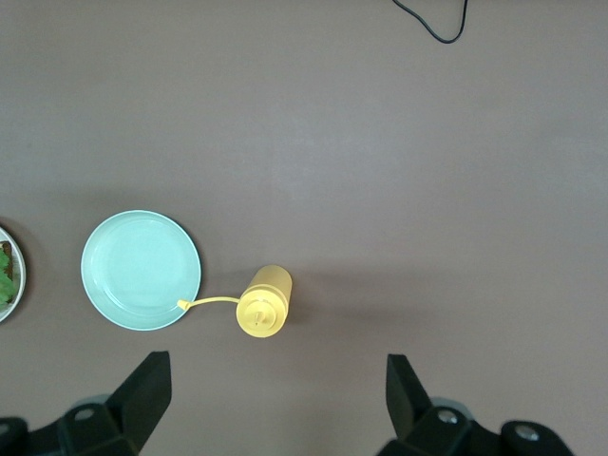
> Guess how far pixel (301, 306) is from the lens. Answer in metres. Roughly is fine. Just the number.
0.62
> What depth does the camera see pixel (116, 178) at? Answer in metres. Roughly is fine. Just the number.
0.61
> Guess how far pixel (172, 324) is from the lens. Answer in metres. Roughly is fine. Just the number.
0.63
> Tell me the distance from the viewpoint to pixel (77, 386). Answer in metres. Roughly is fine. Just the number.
0.64
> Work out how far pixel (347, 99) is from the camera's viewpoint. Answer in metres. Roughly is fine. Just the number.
0.59
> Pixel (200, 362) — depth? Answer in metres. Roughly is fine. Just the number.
0.63
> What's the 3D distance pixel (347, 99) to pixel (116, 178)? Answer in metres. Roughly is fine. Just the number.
0.40
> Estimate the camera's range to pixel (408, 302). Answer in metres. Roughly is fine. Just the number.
0.61
